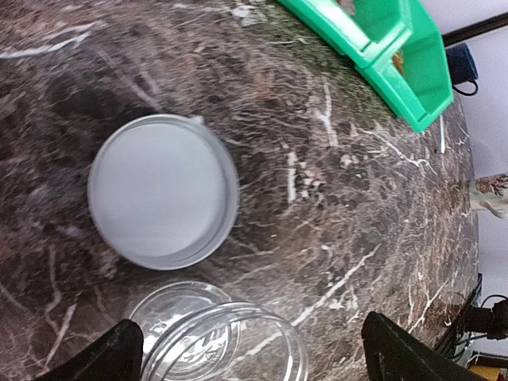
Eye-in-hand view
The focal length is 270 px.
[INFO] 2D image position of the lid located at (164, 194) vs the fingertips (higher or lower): Higher
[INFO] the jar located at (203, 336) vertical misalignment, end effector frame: 6.1 cm down
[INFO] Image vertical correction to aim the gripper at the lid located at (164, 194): Up
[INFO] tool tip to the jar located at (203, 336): 8.0 cm
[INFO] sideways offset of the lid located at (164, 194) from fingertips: 5.0 cm left
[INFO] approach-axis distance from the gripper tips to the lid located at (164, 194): 7.3 cm
